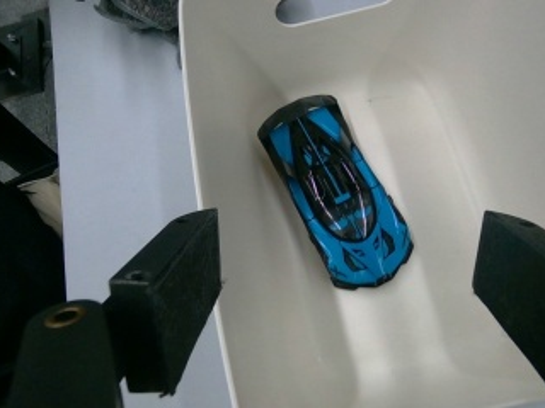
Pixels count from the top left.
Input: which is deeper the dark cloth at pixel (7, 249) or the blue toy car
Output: The dark cloth
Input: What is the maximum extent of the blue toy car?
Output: 14.9 centimeters
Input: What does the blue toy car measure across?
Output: 6.1 centimeters
